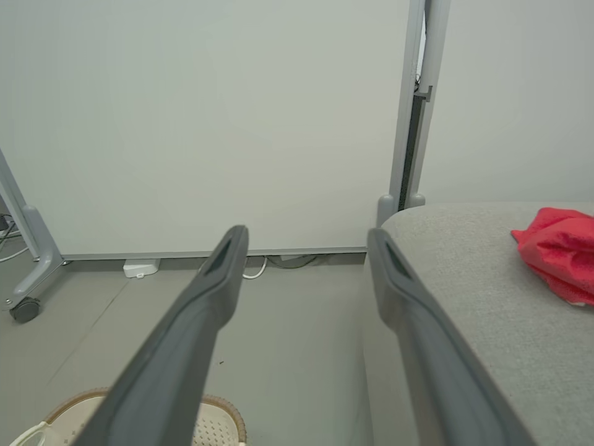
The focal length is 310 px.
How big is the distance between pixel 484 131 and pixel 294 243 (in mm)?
541

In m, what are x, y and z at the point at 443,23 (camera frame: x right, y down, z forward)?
(0.287, -0.390, 0.562)

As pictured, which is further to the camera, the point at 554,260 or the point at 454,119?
the point at 454,119

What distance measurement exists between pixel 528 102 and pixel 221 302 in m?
0.805

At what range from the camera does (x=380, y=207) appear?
77.8 centimetres

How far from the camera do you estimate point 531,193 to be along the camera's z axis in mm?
736

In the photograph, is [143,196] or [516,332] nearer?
[516,332]

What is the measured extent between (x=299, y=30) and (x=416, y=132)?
1.094 ft

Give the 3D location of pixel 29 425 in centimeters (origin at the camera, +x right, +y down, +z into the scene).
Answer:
(-49.4, 37.3, 54.2)

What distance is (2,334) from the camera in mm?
732

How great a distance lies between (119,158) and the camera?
728mm

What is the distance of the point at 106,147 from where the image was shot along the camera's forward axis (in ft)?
2.345

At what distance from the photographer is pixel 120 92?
65.1cm

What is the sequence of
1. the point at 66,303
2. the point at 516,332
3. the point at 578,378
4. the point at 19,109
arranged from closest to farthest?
the point at 578,378 → the point at 516,332 → the point at 19,109 → the point at 66,303

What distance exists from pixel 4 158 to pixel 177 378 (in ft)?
3.250

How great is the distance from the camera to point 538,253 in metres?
0.272

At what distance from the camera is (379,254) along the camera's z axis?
90mm

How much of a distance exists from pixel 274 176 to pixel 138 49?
0.381 metres

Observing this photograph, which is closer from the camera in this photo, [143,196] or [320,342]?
[320,342]

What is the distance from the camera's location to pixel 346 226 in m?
0.811

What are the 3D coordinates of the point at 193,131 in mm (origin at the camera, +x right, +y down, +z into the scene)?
(-235, -208, 690)

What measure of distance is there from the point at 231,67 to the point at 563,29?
0.670 metres

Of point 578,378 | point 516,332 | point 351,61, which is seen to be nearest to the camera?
point 578,378
